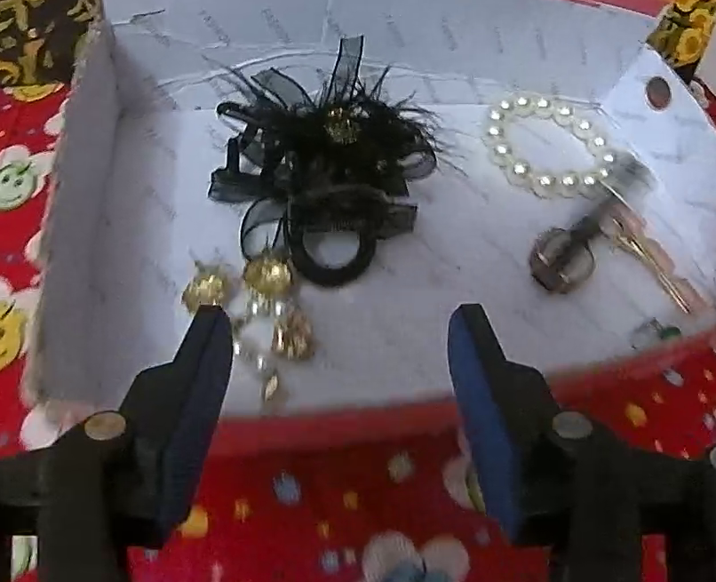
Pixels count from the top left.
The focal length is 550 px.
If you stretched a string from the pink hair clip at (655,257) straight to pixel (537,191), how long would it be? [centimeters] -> About 6.8 centimeters
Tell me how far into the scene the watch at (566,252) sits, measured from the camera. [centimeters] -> About 21.6 centimeters
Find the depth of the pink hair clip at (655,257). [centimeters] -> About 23.5 centimeters
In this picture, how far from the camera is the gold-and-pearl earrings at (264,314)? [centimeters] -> About 18.7 centimeters
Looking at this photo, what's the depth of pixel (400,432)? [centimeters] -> About 17.1 centimeters
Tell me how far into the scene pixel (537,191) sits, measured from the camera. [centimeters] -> About 24.2 centimeters
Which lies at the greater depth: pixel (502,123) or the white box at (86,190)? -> Pixel (502,123)
